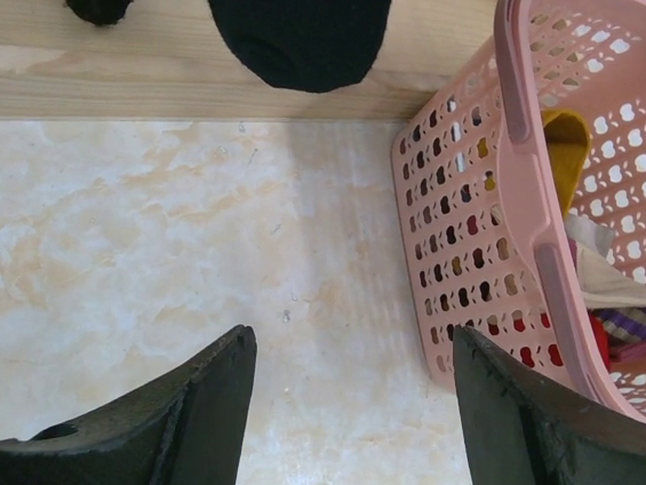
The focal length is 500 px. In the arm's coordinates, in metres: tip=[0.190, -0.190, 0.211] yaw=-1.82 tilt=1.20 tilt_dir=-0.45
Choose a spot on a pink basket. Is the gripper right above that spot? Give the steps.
Pink basket: at (589, 56)
Where the gripper would land: (211, 381)
Gap right in the image ≈ 0.241 m
Gap up in the image ≈ 0.248 m
Image right, in the arm's axes = (cos(yaw), sin(yaw)) = (cos(-1.82), sin(-1.82)) = (-0.247, -0.969)
Image up, in the arm's axes = (-sin(yaw), cos(yaw)) = (0.969, -0.247)
Move = gap right × image right + gap up × image up = 0.241 × (-0.247, -0.969) + 0.248 × (0.969, -0.247) = (0.181, -0.295) m
New position = tip + move = (0.190, -0.190) + (0.181, -0.295) = (0.371, -0.485) m
Distance to move = √(0.181² + (-0.295)²) = 0.346 m
Lined up (within 0.02 m)? 0.346 ≥ 0.02, so no
